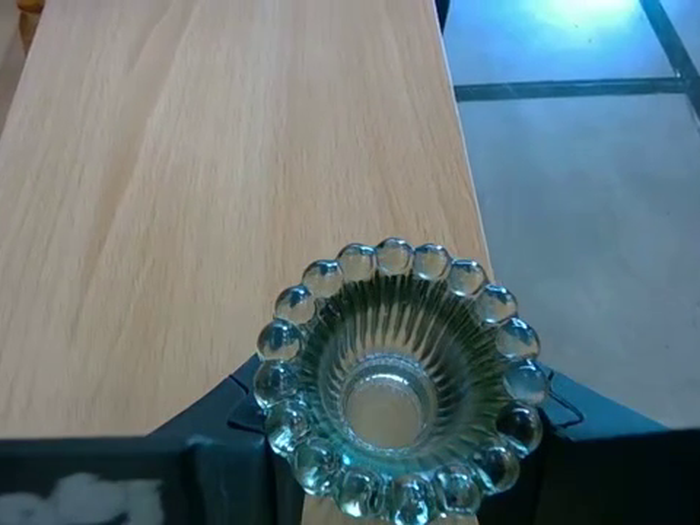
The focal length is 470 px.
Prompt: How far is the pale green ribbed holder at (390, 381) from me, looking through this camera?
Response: 8.0 cm.

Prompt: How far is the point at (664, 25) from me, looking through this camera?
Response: 159.3 cm.

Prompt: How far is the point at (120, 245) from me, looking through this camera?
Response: 17.3 cm.

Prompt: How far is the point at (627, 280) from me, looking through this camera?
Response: 118.4 cm.

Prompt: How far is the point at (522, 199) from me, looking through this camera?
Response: 127.9 cm.

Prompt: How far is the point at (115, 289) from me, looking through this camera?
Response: 16.6 cm.

